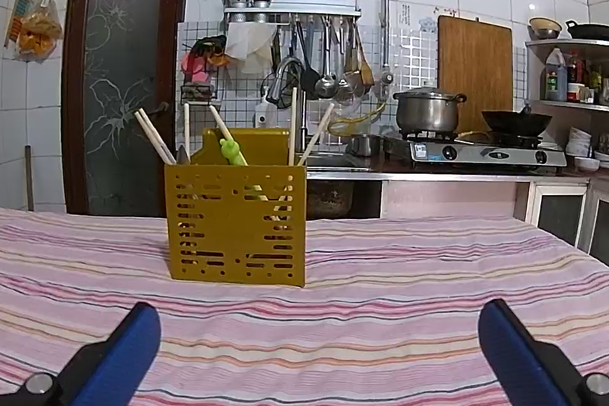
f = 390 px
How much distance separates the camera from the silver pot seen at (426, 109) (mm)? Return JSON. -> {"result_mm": 1373}
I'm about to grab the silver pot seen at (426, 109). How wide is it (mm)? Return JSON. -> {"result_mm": 160}
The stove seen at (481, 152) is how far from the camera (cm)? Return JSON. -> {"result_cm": 131.5}
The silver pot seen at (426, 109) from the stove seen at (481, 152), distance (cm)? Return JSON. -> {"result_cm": 25.8}
